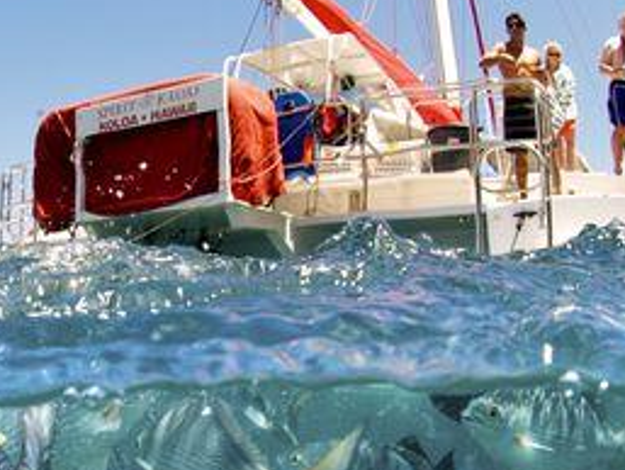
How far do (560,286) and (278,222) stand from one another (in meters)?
5.07

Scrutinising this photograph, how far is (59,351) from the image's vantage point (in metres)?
7.64

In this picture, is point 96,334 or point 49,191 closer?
point 96,334

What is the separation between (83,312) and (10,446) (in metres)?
3.31

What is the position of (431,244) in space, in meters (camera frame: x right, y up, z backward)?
(1.32, -0.11, -12.39)

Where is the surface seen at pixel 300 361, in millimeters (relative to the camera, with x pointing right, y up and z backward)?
(-89, -923, -8041)

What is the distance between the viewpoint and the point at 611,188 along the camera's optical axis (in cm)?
1503

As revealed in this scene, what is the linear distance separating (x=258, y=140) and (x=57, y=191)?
279 centimetres

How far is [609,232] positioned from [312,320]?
6193 mm

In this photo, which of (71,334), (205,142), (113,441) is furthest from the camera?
(205,142)

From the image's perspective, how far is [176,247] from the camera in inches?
506

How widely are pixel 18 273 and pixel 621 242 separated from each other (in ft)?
21.7

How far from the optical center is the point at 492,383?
27.0ft

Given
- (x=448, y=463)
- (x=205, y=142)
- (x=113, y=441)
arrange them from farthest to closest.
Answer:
(x=205, y=142) → (x=113, y=441) → (x=448, y=463)

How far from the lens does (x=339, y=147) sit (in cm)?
1698

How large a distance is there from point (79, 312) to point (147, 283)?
718mm

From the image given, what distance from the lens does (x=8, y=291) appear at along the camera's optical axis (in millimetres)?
8797

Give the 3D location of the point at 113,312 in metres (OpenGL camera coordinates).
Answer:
(-1.42, -0.55, -7.85)

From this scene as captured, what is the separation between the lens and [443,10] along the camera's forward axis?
23365 millimetres

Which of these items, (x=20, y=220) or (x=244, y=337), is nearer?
(x=244, y=337)

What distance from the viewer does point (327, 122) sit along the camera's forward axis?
17.0 meters

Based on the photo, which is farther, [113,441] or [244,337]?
[113,441]

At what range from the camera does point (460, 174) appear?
14.4m
